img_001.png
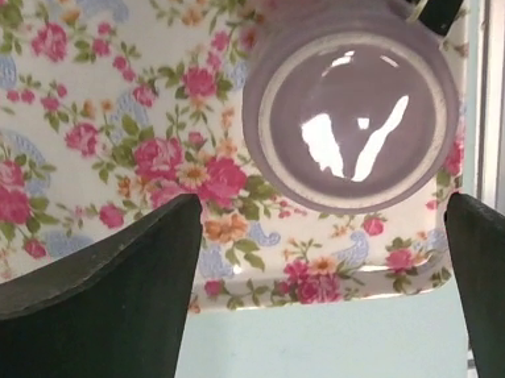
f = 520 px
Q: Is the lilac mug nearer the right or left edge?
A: right
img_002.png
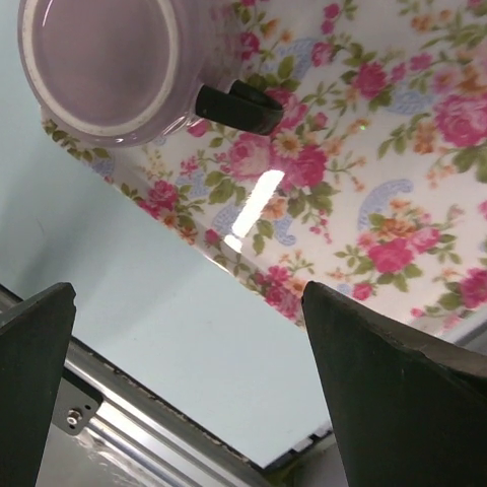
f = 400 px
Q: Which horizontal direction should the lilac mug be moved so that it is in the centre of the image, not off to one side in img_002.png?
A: right
